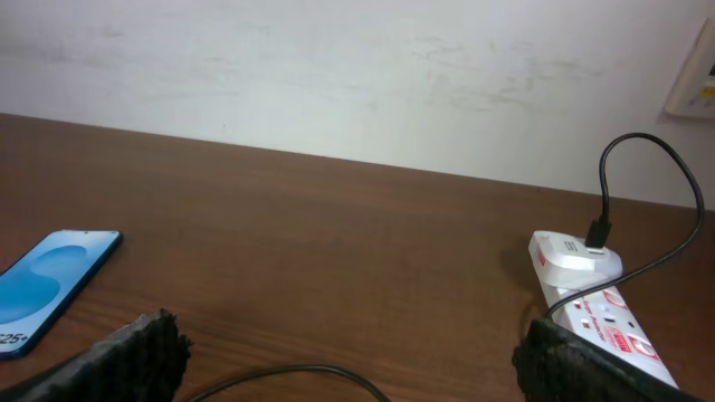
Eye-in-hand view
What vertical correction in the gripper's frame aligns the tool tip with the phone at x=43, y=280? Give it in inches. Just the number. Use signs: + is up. -5.1
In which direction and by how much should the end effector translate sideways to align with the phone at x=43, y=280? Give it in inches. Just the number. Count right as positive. -11.2
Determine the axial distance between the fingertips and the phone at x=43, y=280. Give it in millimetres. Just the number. 192
